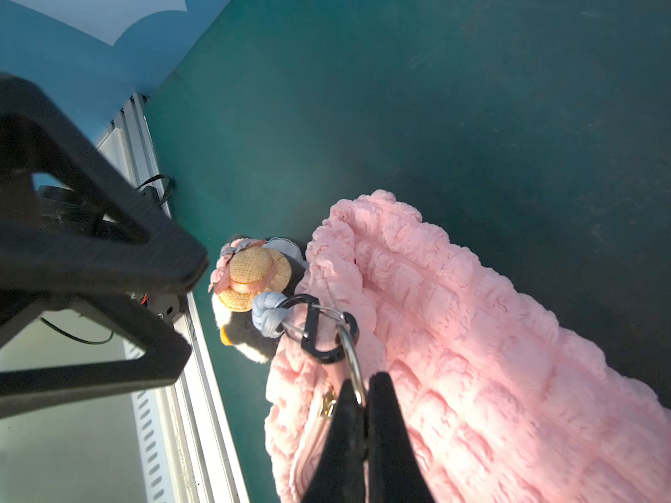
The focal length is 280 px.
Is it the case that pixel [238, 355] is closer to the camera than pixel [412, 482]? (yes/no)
No

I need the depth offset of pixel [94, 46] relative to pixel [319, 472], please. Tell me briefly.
About 39.0 cm.

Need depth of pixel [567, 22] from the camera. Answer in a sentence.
That's 20.3 cm.

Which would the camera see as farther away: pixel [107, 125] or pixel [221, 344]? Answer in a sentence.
Pixel [107, 125] is more distant.

